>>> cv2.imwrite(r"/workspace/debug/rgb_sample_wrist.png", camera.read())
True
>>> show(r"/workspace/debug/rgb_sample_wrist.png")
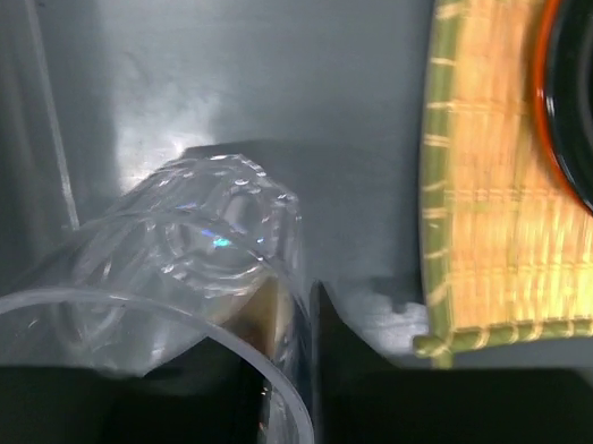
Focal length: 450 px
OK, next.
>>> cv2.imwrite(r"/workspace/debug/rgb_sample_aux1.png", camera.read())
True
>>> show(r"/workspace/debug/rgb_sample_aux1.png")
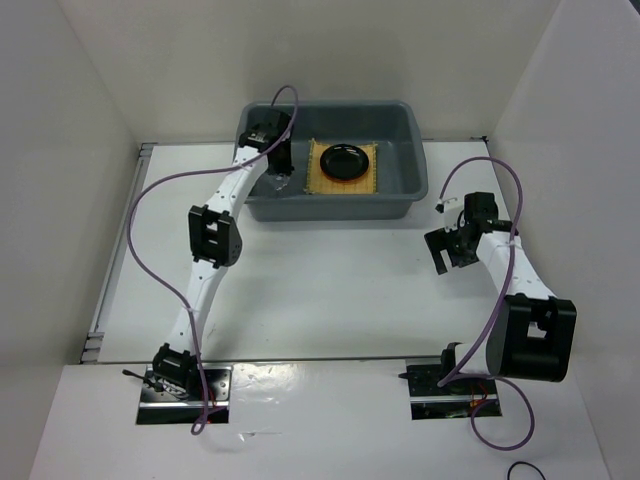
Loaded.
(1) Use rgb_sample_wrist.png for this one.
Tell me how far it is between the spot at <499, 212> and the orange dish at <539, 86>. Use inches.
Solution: 2.1
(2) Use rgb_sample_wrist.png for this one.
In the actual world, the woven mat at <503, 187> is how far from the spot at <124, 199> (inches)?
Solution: 6.4
